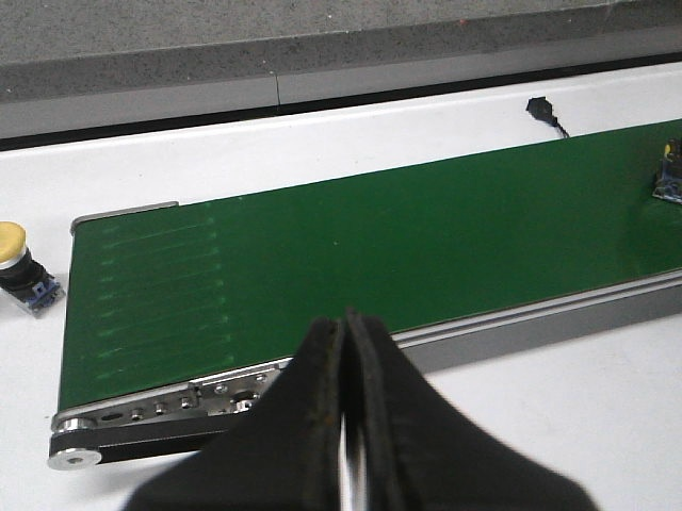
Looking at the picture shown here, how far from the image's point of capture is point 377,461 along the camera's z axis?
0.07 metres

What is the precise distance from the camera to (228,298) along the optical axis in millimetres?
358

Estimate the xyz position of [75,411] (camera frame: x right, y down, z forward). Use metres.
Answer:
(-0.153, 0.102, 0.304)

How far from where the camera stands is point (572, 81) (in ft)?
2.12

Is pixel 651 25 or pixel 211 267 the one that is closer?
pixel 211 267

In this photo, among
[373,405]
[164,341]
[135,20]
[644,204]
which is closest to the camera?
[373,405]

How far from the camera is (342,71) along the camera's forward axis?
574 millimetres

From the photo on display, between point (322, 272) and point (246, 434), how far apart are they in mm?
311

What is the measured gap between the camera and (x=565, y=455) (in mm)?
365

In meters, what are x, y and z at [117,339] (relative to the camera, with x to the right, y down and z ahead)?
(-0.143, 0.067, 0.337)

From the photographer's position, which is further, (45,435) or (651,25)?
(651,25)

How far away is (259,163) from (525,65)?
13.38 inches

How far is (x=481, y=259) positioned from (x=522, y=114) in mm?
290

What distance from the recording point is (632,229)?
403 mm

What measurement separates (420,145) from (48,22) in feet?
1.30

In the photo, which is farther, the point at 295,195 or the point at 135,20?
the point at 135,20

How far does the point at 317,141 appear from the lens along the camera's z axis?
0.57 metres

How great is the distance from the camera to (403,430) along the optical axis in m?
0.06

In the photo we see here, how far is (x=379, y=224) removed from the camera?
0.40 metres

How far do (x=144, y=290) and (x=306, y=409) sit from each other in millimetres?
319

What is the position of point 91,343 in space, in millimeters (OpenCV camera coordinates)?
(-158, 69, 335)

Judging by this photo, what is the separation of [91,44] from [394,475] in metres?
0.55

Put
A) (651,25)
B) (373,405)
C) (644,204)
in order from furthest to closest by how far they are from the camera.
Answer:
(651,25)
(644,204)
(373,405)
